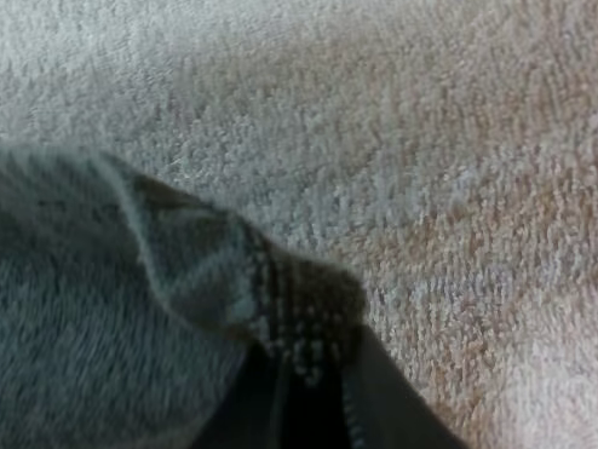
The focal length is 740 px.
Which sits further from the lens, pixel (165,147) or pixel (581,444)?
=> pixel (165,147)
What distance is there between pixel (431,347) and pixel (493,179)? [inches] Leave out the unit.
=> 2.0
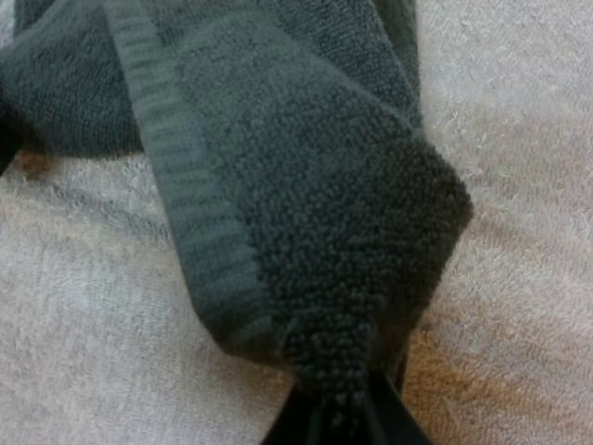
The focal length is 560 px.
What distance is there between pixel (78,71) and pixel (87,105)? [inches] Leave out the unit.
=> 0.5
